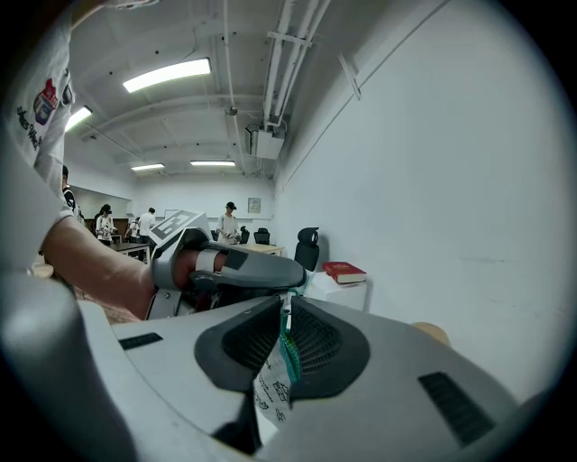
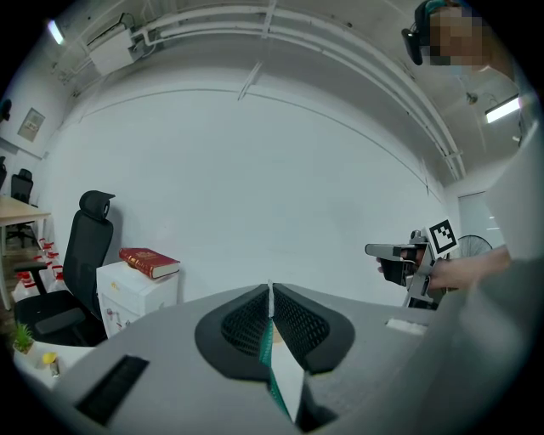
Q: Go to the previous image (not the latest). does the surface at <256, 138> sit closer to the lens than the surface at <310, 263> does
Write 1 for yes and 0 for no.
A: 0
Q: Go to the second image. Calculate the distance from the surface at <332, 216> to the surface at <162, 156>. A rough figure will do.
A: Just about 1.2 metres.
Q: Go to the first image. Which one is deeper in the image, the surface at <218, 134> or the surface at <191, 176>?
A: Looks like the surface at <191, 176>.
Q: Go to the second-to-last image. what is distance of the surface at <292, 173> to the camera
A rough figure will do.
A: 2.6 metres, roughly.
